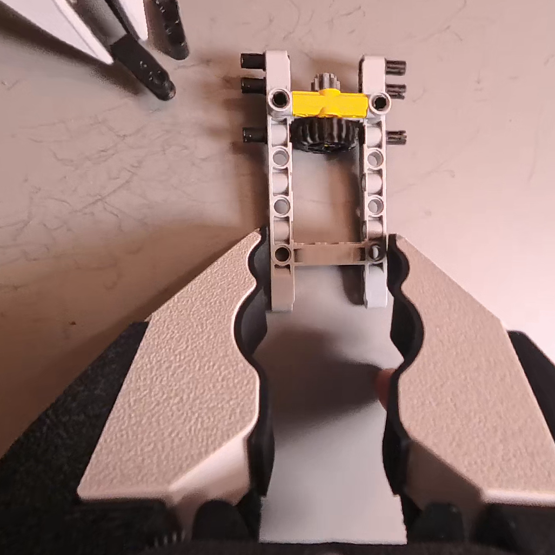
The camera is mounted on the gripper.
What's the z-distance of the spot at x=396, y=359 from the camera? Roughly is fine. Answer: Roughly 0.15 m.
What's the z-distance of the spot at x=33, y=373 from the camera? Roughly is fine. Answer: Roughly 0.16 m.
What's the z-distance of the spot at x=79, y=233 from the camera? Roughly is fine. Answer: Roughly 0.16 m.
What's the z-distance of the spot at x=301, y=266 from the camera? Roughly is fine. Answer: Roughly 0.16 m.
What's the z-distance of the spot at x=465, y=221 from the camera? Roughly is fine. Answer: Roughly 0.16 m.
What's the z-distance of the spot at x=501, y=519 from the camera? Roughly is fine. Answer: Roughly 0.06 m.
